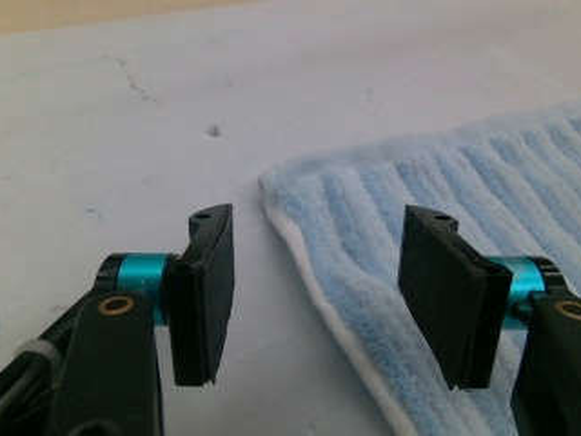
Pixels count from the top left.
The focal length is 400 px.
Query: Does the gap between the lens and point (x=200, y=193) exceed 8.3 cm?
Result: Yes.
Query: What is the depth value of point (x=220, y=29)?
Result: 21.3 cm.
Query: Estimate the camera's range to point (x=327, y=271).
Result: 13.9 cm.
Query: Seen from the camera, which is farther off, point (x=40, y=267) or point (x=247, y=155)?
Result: Point (x=247, y=155).
